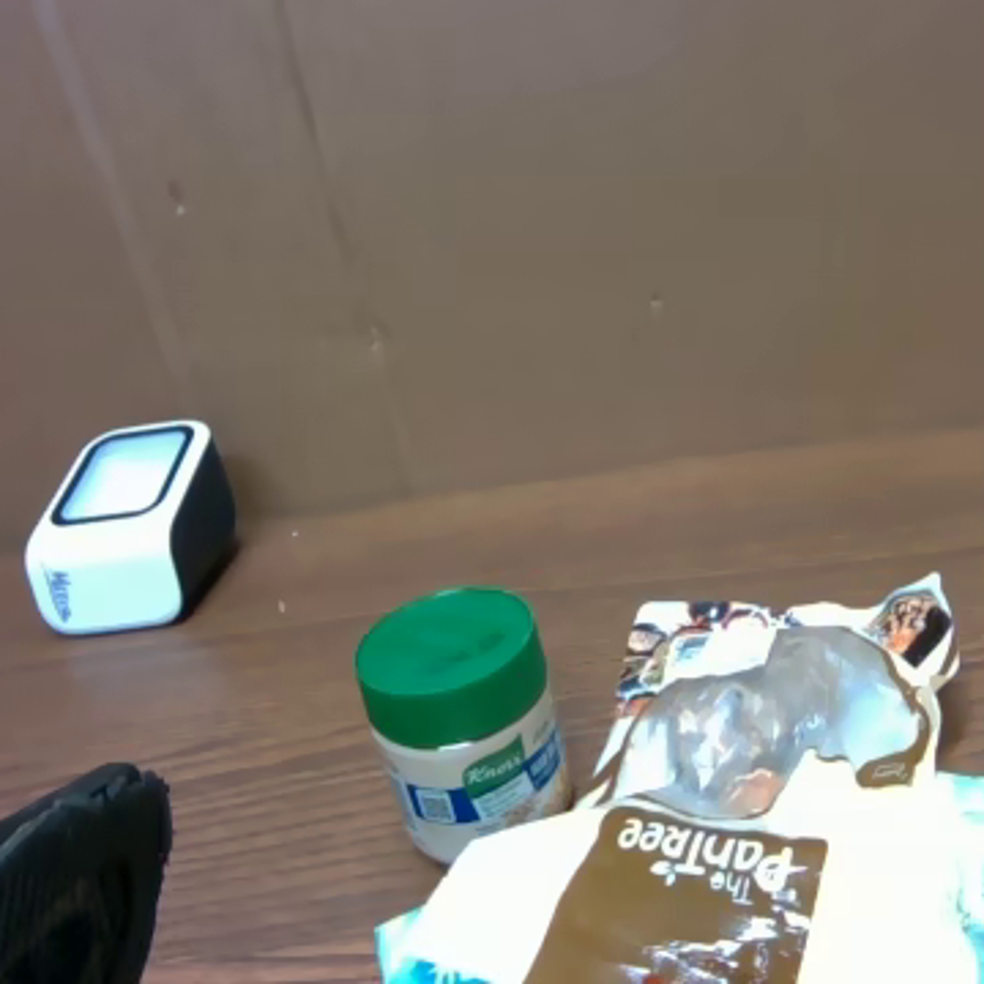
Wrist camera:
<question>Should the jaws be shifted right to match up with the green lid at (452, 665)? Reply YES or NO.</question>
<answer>NO</answer>
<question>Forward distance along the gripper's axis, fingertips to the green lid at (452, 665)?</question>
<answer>0.174 metres forward.</answer>
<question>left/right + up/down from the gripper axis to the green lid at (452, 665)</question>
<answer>0.059 metres left, then 0.107 metres down.</answer>
